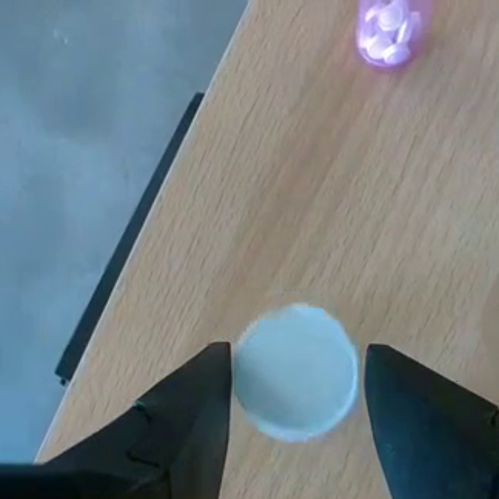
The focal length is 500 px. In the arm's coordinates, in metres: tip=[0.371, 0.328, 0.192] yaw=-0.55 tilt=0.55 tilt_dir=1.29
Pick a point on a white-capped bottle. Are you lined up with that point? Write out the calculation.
White-capped bottle: at (294, 371)
Going straight down, the gripper lands at: (308, 368)
Error right in the picture ≈ -0.002 m
Error up in the picture ≈ -0.001 m
Picture right, in the arm's axes = (cos(yaw), sin(yaw)) = (cos(-0.55), sin(-0.55)) = (0.853, -0.523)
Picture up, in the arm's axes = (-sin(yaw), cos(yaw)) = (0.523, 0.853)
Move = error right × picture right + error up × picture up = -0.002 × (0.853, -0.523) + (-0.001) × (0.523, 0.853) = (-0.002, 0.000) m
New position = tip + move = (0.371, 0.328) + (-0.002, 0.000) = (0.369, 0.328) m
Length of the move = √((-0.002)² + 0.000²) = 0.002 m
Lined up (within 0.02 m)? 0.002 < 0.02, so yes
